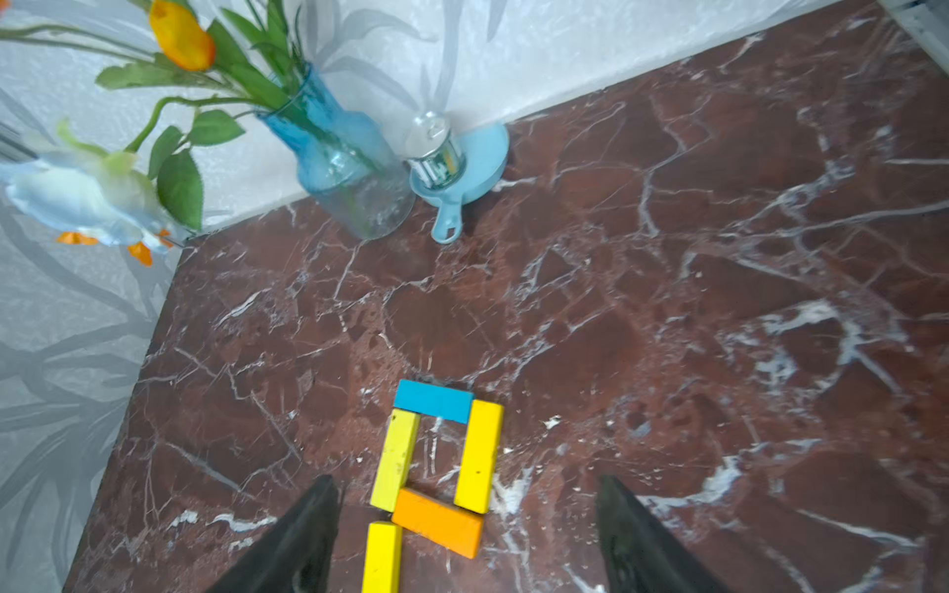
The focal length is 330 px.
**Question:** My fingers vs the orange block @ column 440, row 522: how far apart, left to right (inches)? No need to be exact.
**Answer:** Left: 1 inch

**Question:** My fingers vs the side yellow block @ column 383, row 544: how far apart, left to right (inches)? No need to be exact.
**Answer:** Left: 3 inches

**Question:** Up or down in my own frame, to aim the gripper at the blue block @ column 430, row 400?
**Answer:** Down

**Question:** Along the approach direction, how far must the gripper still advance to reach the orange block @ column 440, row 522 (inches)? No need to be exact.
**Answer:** 5 inches

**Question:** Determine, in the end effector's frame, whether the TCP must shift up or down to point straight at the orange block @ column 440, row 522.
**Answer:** Down

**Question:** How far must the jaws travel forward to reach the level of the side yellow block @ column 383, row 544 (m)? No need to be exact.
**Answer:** 0.13 metres

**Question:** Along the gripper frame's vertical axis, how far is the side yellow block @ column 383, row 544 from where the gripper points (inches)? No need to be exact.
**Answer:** Down: 10 inches

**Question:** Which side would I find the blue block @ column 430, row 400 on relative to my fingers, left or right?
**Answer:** Left

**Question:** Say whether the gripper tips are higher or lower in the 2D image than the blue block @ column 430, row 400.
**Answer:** Lower

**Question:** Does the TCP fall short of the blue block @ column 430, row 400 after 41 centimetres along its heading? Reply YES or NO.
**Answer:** NO

